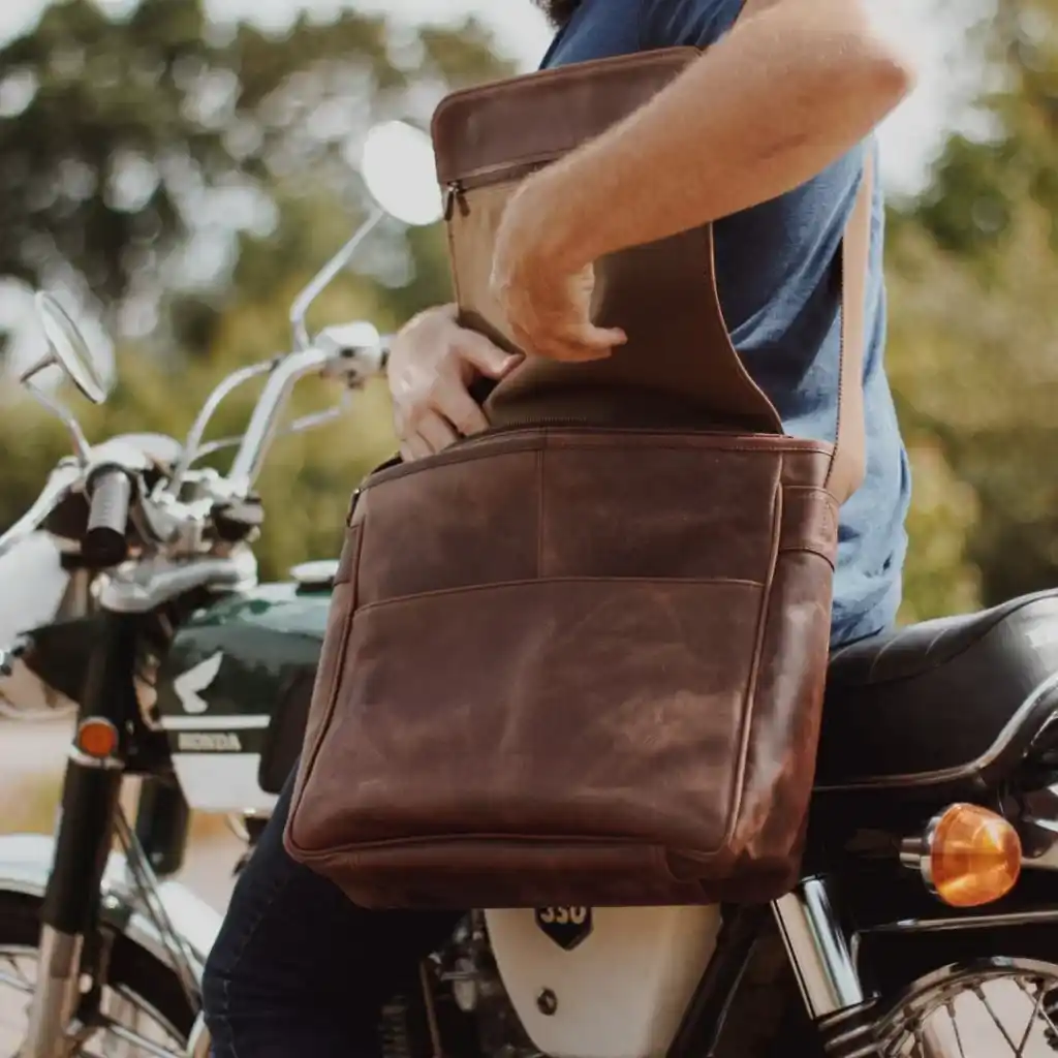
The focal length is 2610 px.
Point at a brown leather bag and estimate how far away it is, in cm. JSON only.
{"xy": [584, 588], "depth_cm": 190.4}
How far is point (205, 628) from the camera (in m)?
2.668
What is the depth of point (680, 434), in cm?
191.0
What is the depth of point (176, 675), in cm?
265.7
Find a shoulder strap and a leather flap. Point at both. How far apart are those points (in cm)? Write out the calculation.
Shoulder strap: at (851, 343), depth ≈ 196.7 cm
Leather flap: at (546, 112), depth ≈ 194.4 cm
Offset in the image plane ≈ 28.8 cm
Depth offset = 196.7 − 194.4 = 2.3 cm
Straight-line distance = √(offset in the image plane² + depth offset²) = √(28.8² + 2.3²) = 28.9 cm
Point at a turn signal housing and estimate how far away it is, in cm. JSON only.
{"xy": [967, 856], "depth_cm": 188.0}
